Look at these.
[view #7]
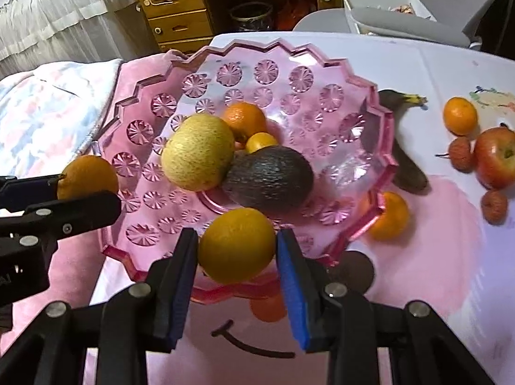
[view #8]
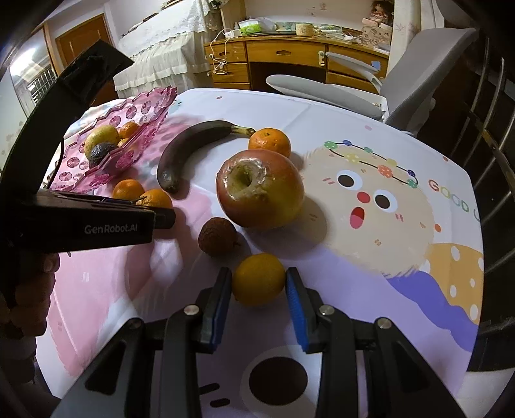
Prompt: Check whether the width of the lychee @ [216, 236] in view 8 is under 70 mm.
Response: yes

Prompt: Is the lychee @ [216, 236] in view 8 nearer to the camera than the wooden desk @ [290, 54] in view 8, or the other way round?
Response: the lychee

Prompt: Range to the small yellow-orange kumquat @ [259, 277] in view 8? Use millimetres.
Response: 114 mm

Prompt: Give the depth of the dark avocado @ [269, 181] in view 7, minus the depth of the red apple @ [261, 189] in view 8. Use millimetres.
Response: 88 mm

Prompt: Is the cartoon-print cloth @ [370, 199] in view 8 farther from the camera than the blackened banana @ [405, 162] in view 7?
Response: no

